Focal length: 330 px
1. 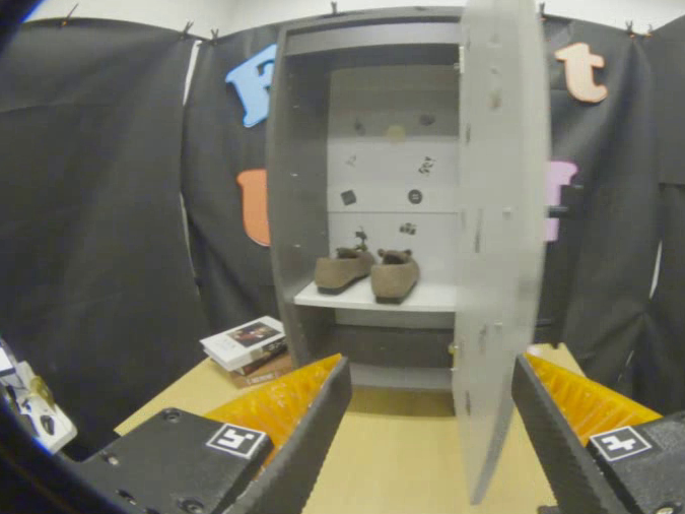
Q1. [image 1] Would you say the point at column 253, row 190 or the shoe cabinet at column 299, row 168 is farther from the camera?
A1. The point at column 253, row 190.

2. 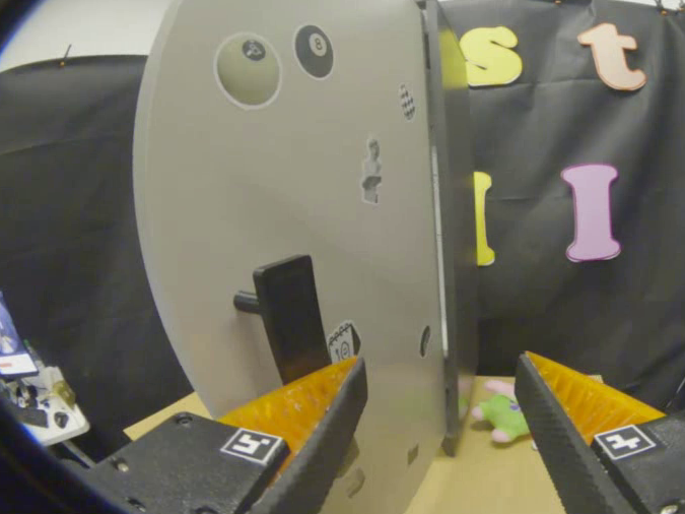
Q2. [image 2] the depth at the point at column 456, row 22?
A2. Around 74.4 centimetres.

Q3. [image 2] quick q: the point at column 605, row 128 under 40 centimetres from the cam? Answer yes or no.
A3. No.

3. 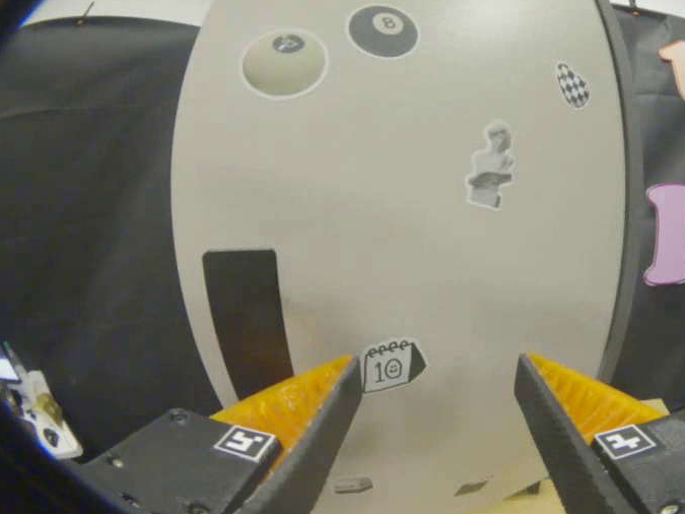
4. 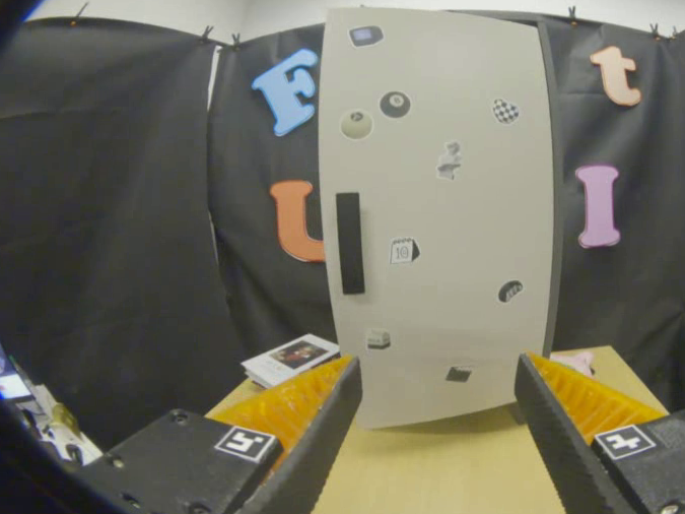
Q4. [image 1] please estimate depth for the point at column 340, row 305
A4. Around 62.5 centimetres.

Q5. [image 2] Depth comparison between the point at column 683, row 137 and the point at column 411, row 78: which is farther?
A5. The point at column 683, row 137.

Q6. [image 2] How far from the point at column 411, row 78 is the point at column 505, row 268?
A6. Around 69.1 centimetres.

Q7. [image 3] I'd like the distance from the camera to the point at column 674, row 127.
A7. Around 45.5 centimetres.

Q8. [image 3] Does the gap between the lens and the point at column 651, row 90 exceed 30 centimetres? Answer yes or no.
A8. Yes.

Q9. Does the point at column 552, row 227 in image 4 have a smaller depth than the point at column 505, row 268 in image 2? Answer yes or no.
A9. Yes.

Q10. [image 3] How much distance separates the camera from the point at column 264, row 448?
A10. Around 7.7 centimetres.

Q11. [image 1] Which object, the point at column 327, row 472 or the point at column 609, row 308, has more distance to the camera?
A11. The point at column 609, row 308.

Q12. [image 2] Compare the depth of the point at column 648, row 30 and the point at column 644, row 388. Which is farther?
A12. The point at column 644, row 388.

